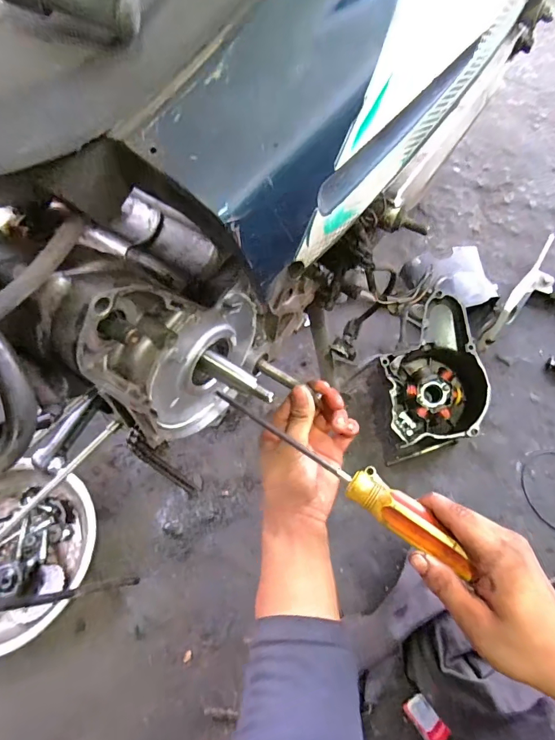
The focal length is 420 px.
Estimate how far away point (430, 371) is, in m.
0.535
